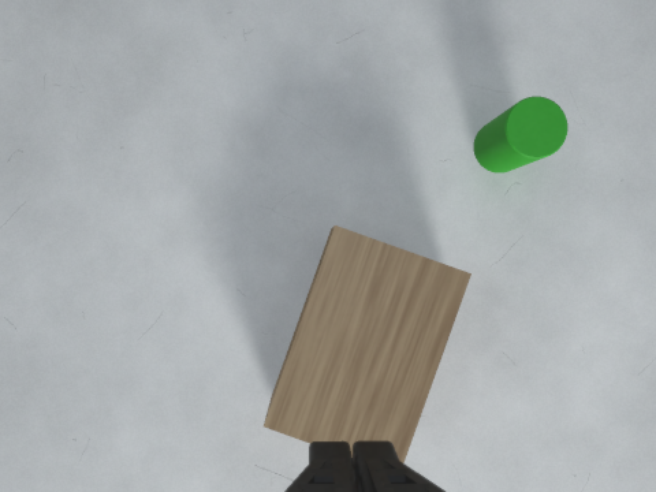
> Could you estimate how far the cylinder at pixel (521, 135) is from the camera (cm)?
About 17.2 cm.
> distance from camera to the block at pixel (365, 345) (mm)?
About 169 mm.
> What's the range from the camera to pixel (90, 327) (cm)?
About 19.9 cm.
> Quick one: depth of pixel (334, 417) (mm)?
About 169 mm.
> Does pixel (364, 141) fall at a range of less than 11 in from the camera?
Yes.
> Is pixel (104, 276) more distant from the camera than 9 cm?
Yes.
